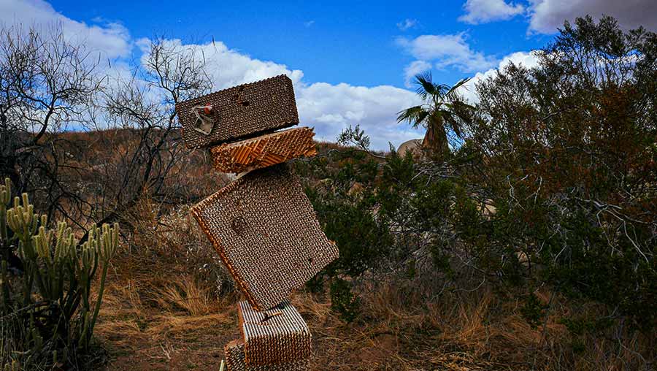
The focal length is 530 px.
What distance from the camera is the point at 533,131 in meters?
4.81

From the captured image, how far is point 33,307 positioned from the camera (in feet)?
13.5

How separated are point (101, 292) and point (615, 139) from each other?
4.22 metres

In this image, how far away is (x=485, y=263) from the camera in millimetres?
4336

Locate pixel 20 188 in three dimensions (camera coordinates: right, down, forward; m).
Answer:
(-3.89, 0.04, 6.75)

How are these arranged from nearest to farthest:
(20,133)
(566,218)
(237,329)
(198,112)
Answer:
(198,112), (566,218), (237,329), (20,133)

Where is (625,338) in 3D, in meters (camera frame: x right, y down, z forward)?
(2.26, 1.17, 4.07)

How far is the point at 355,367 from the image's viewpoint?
423 centimetres

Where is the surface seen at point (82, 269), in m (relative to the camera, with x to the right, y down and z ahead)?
(-1.91, 0.65, 4.14)

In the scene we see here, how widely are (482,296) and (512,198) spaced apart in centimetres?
128

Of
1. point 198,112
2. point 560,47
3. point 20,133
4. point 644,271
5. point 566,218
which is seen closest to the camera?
point 198,112

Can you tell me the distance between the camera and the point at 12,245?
195 inches

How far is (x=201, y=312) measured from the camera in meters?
5.80

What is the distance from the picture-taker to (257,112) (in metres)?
2.74

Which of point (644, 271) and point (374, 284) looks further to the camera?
point (374, 284)

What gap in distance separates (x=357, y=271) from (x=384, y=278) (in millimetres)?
717

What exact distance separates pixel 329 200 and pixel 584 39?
791 cm

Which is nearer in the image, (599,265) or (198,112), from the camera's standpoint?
(198,112)

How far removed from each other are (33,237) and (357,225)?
2534mm

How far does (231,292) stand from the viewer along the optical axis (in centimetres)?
614

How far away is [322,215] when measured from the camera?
512 cm

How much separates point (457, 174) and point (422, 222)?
3.91 feet

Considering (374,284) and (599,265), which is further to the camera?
(374,284)
